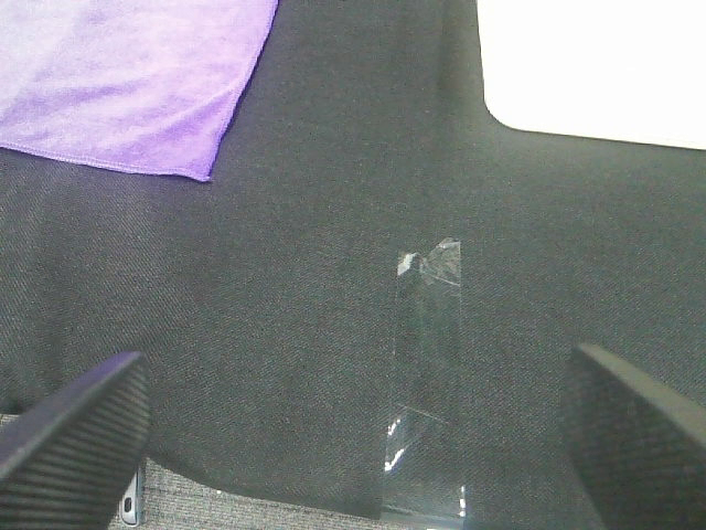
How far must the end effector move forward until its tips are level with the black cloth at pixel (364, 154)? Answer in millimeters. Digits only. 324
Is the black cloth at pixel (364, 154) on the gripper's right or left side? right
